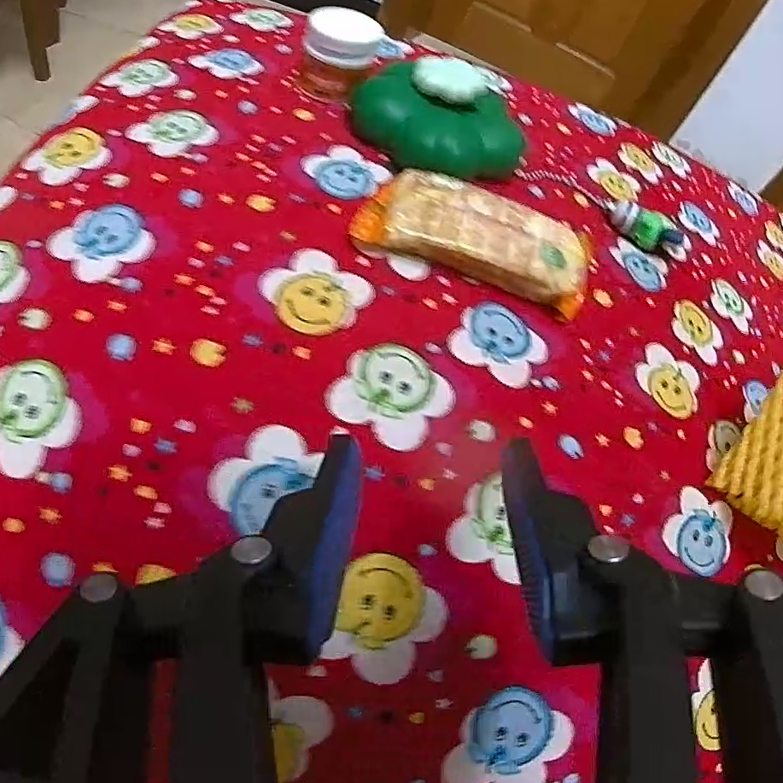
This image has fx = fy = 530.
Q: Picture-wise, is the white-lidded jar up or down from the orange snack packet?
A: up
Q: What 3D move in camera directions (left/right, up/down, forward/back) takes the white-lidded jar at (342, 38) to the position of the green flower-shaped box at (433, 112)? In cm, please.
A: right by 4.6 cm, down by 4.0 cm, forward by 1.0 cm
